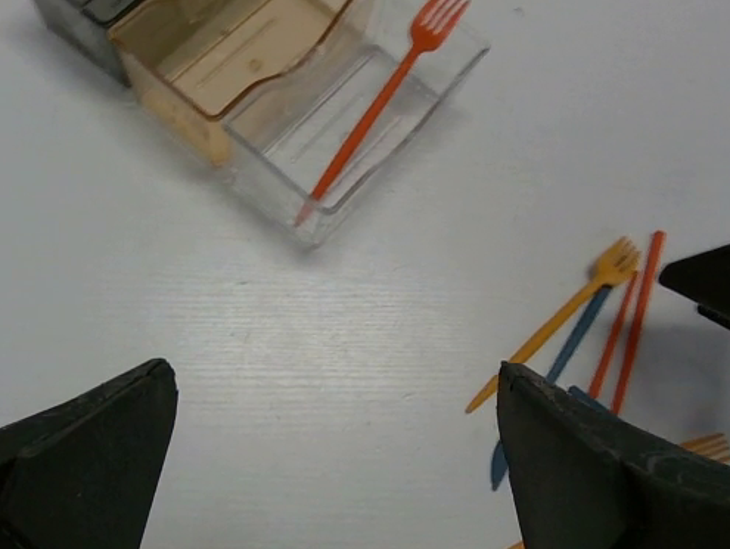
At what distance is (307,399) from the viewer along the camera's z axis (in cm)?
34.4

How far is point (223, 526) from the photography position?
0.314m

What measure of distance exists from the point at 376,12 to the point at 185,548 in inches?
14.70

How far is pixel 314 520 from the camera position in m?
0.324

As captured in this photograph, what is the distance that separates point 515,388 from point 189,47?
0.353 m

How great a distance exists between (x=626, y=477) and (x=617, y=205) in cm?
38.8

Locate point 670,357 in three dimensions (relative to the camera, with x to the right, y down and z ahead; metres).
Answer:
(0.211, 0.058, 0.399)

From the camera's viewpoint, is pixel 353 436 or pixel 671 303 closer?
pixel 353 436

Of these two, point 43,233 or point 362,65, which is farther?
point 362,65

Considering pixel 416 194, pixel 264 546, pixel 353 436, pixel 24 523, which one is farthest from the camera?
pixel 416 194

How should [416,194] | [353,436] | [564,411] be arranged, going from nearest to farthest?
[564,411] → [353,436] → [416,194]

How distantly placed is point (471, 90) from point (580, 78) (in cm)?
9.3

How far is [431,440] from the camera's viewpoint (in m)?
0.350

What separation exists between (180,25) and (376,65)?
0.136m

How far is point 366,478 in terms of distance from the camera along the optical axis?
13.24 inches

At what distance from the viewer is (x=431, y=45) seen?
37.1cm

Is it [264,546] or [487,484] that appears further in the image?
[487,484]

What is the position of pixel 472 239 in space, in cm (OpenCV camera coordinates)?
(7.3, -2.3, 39.7)

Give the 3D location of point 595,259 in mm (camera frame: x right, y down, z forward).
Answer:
(162, -11, 411)

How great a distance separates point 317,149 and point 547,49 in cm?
20.6

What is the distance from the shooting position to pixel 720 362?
405 mm

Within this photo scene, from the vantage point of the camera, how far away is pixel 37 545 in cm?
8.3

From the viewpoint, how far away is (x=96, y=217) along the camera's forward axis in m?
0.353
